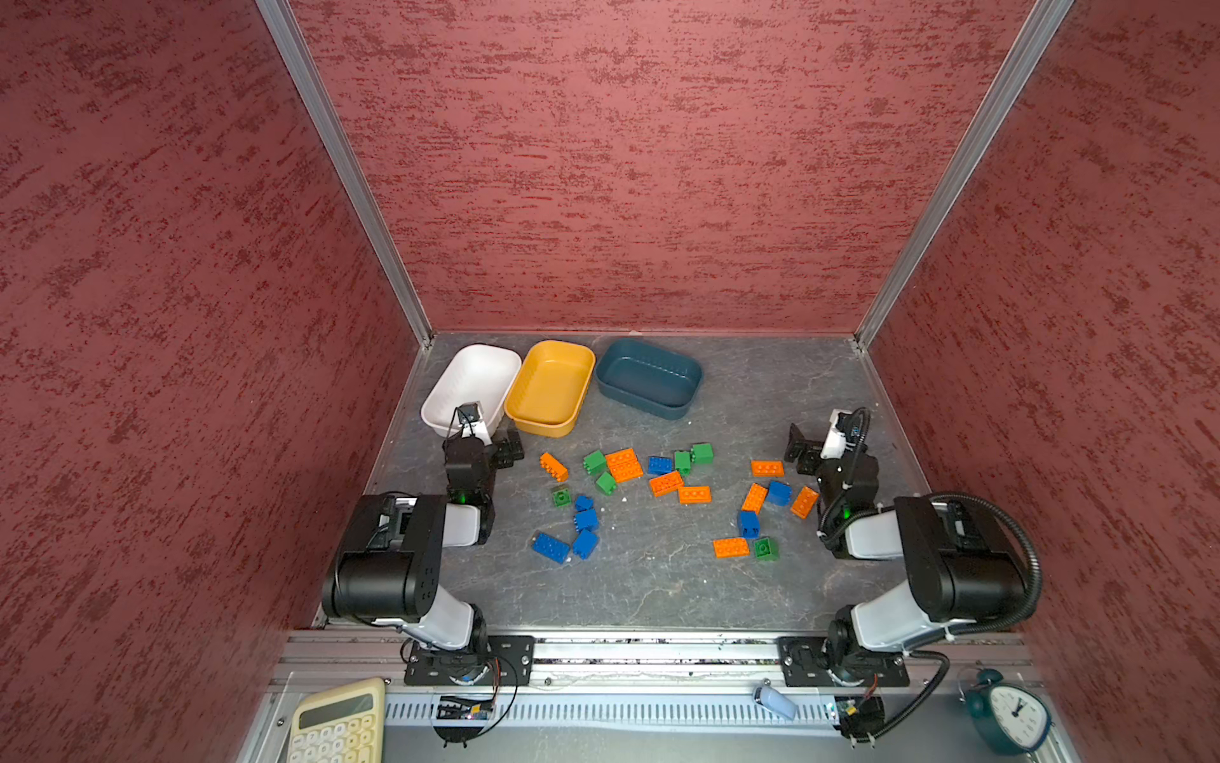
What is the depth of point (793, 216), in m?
0.992
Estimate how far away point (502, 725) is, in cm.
70.4
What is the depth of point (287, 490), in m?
0.775
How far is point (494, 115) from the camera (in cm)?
83.8
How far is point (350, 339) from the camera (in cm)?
94.8
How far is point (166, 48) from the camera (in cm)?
56.5
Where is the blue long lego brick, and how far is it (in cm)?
(546, 545), 86.8 cm
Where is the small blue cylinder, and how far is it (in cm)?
(772, 699), 69.6 cm
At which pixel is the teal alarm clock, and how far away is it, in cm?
(1010, 718), 68.0 cm
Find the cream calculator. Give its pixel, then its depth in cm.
(333, 723), 69.3 cm
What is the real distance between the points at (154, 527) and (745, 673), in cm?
84.5
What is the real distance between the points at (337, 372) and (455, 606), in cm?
54.3
